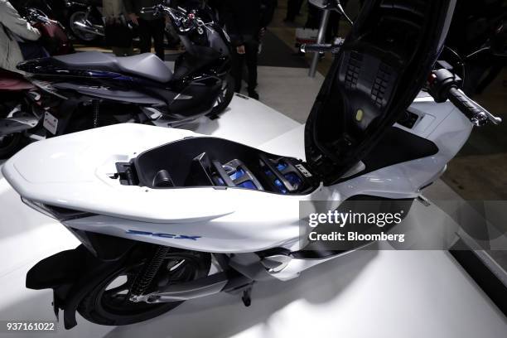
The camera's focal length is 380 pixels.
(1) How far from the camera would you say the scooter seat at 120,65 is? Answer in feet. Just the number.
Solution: 6.6
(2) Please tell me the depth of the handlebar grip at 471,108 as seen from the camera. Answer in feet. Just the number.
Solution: 3.3
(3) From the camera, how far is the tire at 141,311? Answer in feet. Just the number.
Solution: 4.4
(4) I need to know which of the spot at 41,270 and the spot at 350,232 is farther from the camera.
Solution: spot at 350,232
